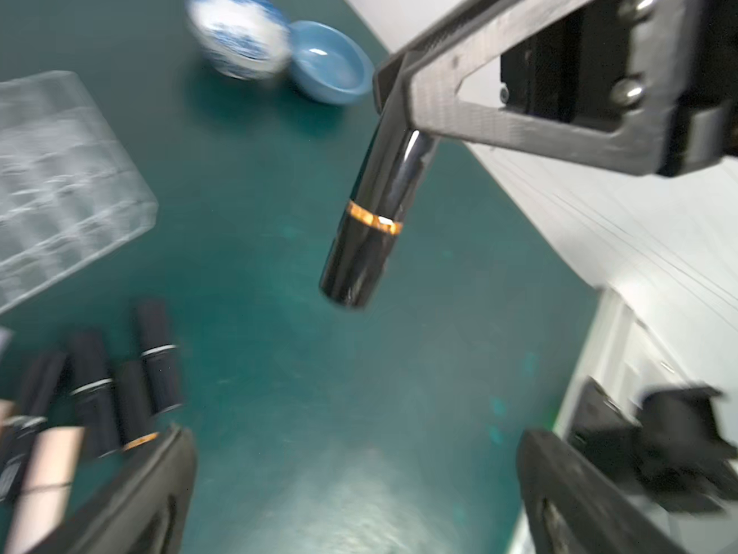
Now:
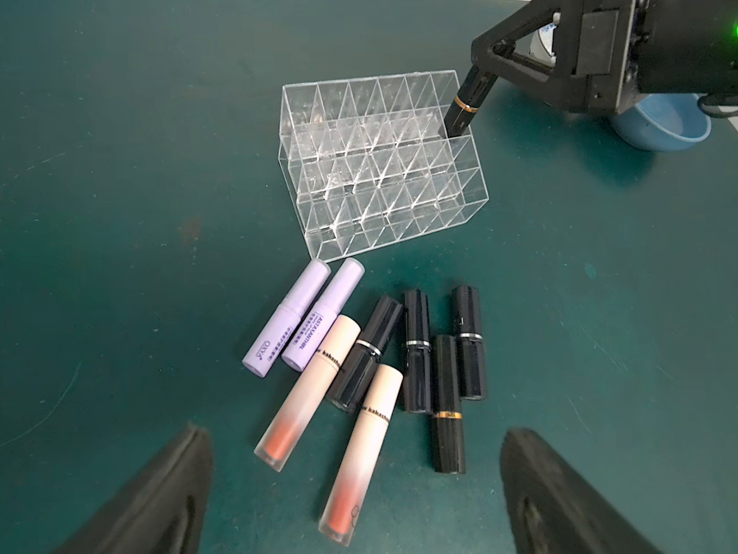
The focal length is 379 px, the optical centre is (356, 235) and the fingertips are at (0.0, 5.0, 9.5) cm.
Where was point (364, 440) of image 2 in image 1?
[24, 530]
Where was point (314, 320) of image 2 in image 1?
out of view
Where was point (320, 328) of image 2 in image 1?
out of view
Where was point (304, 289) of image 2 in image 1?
out of view
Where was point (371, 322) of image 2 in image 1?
[20, 392]
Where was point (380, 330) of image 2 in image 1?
[33, 396]
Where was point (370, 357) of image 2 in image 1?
[22, 431]
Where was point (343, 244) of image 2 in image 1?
out of view
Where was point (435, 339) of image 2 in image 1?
[116, 371]
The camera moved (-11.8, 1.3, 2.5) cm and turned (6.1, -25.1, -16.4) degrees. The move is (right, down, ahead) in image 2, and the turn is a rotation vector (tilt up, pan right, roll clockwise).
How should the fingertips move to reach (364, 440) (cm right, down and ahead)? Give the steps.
In image 1: (24, 530)
Lens distortion: small
Without the rotation = (24, 530) rotated by (-6.1, 25.1, 16.4) degrees = (178, 443)
Shift in x = 178 − 364 = -186 px
Pixels from centre = 178 − 356 = -178 px
Depth = (focal length × move right − pixels from centre × move ahead) / shift = (379 × (-11.8) − (-178) × 2.5) / (-186) = (-4472.2 − (-445)) / (-186) = -4027.2 / (-186) = 21.7 cm
Right of the camera ≈ 0.4 cm
Down from the camera ≈ 11.1 cm
Offset = (right, down, depth) − fingertips = (0.4, 11.1, 21.7) − (0.0, 5.0, 9.5) = (0.4, 6.1, 12.2) cm
Between the fingers? no
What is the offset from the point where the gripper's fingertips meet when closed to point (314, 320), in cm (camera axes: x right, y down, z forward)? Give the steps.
In image 1: out of view, so can't triangulate
Estimated depth ≈ 24.8 cm
Right of the camera ≈ -2.7 cm
Down from the camera ≈ 5.2 cm
Offset = (right, down, depth) − fingertips = (-2.7, 5.2, 24.8) − (0.0, 5.0, 9.5) = (-2.7, 0.2, 15.3) cm
Between the fingers? no
